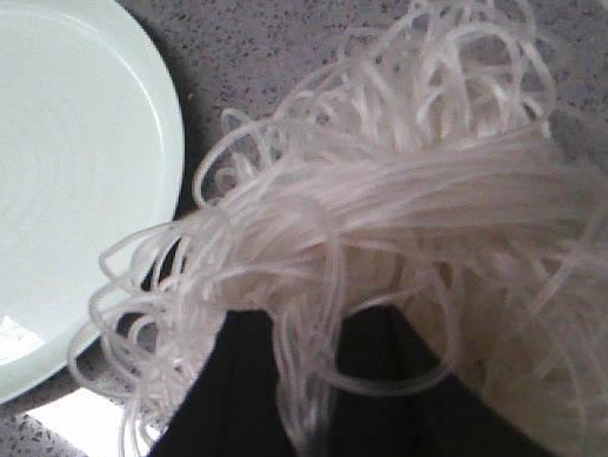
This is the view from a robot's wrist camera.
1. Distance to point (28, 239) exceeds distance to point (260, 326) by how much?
0.124 m
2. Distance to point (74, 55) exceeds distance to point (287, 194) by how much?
0.113 m
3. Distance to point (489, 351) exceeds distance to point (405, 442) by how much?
0.036 m
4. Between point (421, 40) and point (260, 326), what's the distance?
0.090 m
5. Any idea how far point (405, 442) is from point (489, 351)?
0.043 m
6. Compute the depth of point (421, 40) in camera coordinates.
0.148 m
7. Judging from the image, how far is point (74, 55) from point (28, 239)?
0.078 m
